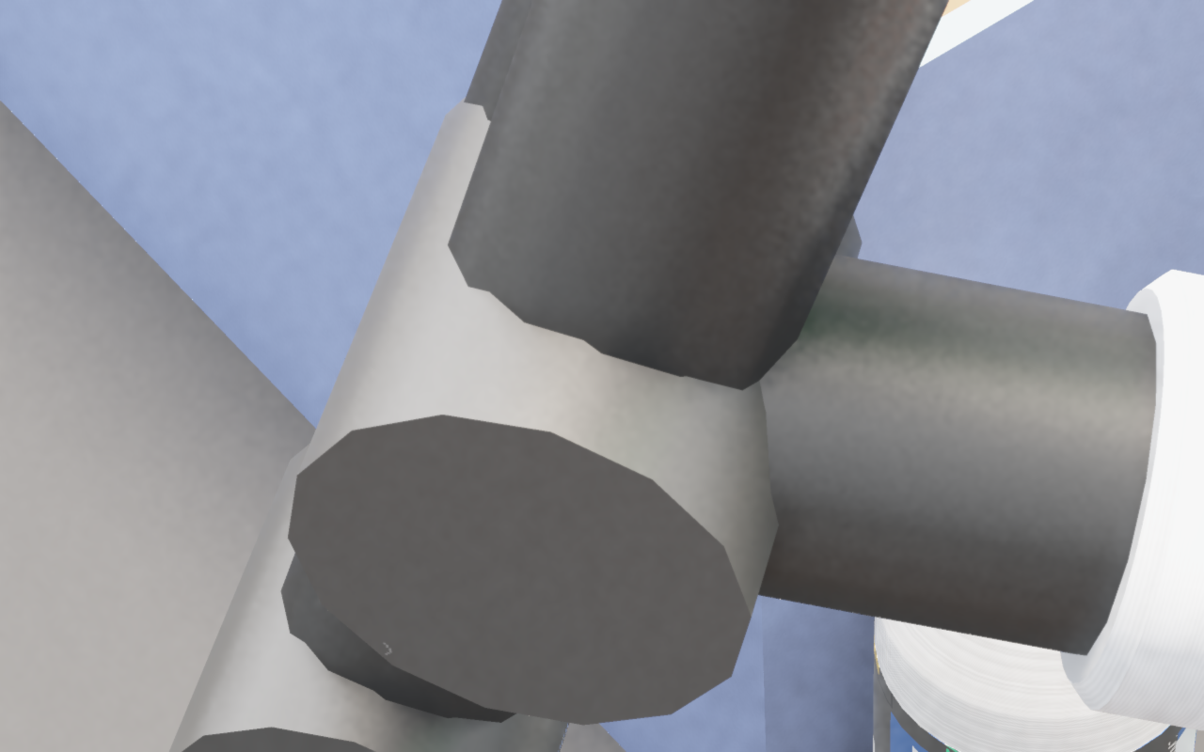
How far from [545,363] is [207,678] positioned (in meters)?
0.16

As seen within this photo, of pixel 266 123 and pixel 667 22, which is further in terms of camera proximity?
pixel 266 123

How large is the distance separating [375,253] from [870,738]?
14.6 cm

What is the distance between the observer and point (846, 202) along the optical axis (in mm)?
428

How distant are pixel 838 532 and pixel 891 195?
18.6cm

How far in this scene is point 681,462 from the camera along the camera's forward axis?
42.9 cm

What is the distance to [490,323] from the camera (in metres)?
0.43

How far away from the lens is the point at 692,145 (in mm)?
410

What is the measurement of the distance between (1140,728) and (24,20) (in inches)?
14.33

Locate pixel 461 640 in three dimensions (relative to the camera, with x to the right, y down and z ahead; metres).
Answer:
(-0.018, 0.034, 0.459)

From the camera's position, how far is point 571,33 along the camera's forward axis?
0.41m

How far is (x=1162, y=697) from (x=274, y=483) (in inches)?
16.35

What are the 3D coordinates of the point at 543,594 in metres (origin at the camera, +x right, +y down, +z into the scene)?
(-0.007, 0.027, 0.447)

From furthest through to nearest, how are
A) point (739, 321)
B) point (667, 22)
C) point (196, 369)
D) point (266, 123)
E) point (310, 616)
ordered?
point (196, 369) > point (266, 123) > point (310, 616) > point (739, 321) > point (667, 22)

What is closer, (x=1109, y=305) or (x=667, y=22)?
(x=667, y=22)

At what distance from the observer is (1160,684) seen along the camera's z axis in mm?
452

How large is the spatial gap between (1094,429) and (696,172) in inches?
2.69

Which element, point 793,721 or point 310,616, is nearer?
point 310,616

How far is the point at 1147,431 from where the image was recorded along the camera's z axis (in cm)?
44.8

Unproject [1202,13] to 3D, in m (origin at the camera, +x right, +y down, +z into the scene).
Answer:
(0.109, -0.066, 0.655)

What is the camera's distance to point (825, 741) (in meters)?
0.73

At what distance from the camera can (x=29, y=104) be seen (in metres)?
0.91

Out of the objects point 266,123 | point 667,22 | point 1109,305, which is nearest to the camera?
point 667,22
